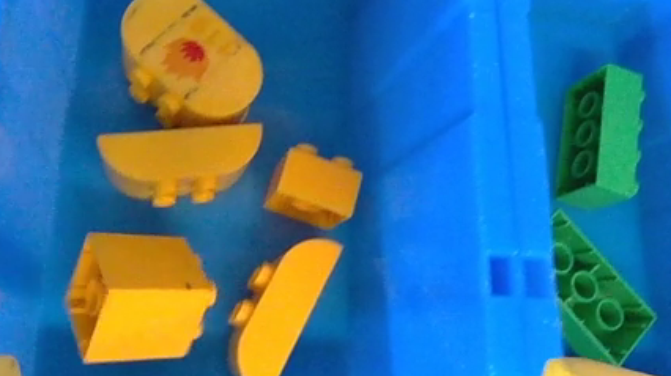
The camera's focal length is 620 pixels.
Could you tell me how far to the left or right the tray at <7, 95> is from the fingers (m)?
0.077 m to the left.

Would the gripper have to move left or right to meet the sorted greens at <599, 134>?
Right.

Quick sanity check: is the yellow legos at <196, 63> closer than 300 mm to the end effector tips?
Yep.

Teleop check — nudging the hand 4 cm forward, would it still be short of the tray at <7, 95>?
Yep.

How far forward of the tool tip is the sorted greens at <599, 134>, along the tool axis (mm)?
189 mm.

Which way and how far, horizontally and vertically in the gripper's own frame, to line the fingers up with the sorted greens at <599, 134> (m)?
0.147 m to the right / 0.058 m down.

